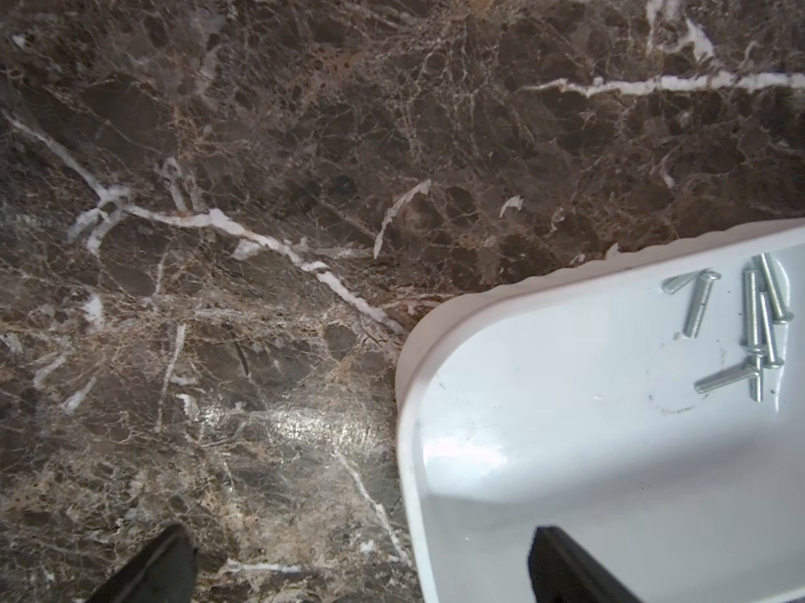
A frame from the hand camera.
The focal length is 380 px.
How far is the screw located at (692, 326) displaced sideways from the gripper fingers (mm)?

Right by 179 mm

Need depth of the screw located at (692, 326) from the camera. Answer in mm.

206 mm

